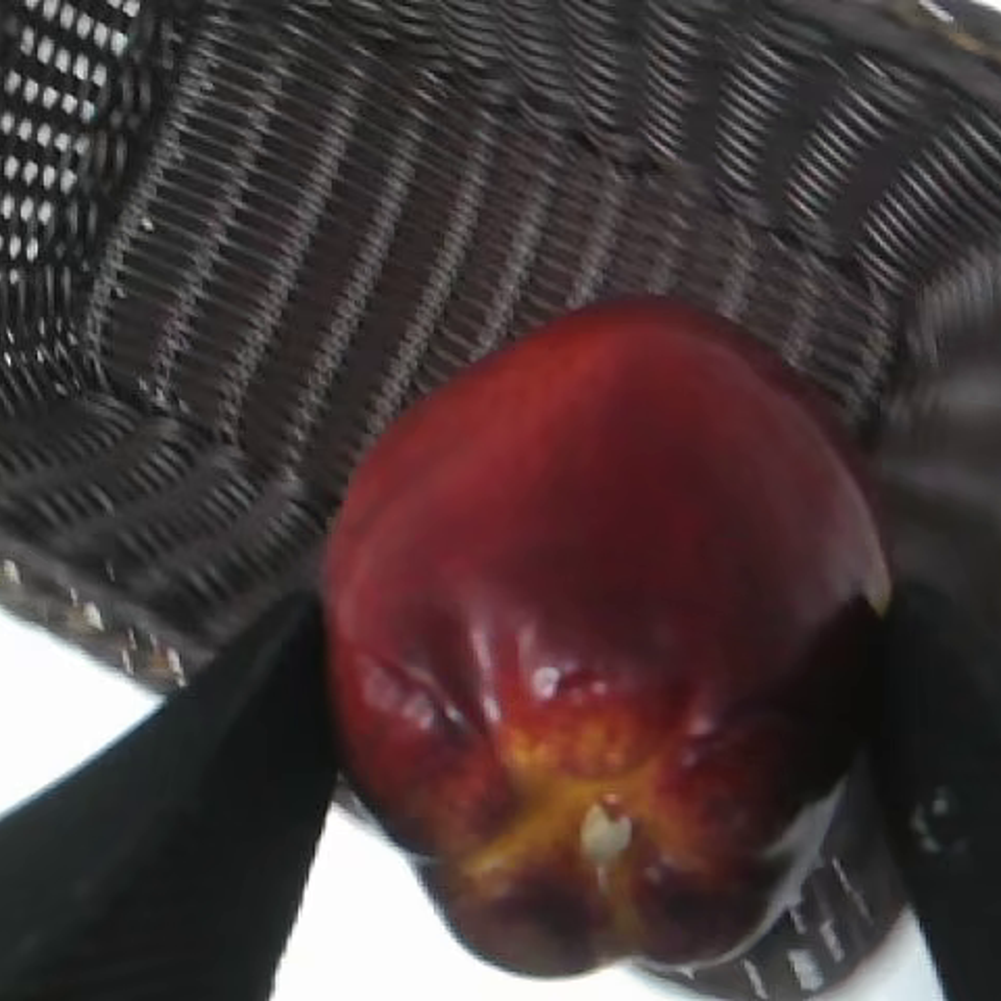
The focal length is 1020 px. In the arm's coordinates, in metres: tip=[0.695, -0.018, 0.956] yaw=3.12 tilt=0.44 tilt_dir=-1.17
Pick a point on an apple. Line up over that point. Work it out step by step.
Apple: pixel (607, 578)
Spot straight below the gripper: (609, 677)
Error right in the image: about 0.004 m
Error up in the image: about 0.015 m
Image right, in the arm's axes = (cos(yaw), sin(yaw)) = (cos(3.12), sin(3.12)) = (-1.000, 0.022)
Image up, in the arm's axes = (-sin(yaw), cos(yaw)) = (-0.022, -1.000)
Move = error right * image right + error up * image up = 0.004 * (-1.000, 0.022) + 0.015 * (-0.022, -1.000) = (-0.004, -0.015) m
New position = tip + move = (0.695, -0.018) + (-0.004, -0.015) = (0.691, -0.033) m
Length of the move = sqrt((-0.004)^2 + (-0.015)^2) = 0.016 m
Already lined up (within 0.02 m)? 0.016 < 0.02, so yes
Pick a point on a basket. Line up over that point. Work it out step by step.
Basket: pixel (247, 220)
Spot straight below the gripper: (609, 677)
Error right in the image: about -0.142 m
Error up in the image: about 0.095 m
Image right, in the arm's axes = (cos(yaw), sin(yaw)) = (cos(3.12), sin(3.12)) = (-1.000, 0.022)
Image up, in the arm's axes = (-sin(yaw), cos(yaw)) = (-0.022, -1.000)
Move = error right * image right + error up * image up = -0.142 * (-1.000, 0.022) + 0.095 * (-0.022, -1.000) = (0.140, -0.098) m
New position = tip + move = (0.695, -0.018) + (0.140, -0.098) = (0.835, -0.116) m
Length of the move = sqrt(0.140^2 + (-0.098)^2) = 0.171 m
Already lined up (within 0.02 m)? 0.171 >= 0.02, so no
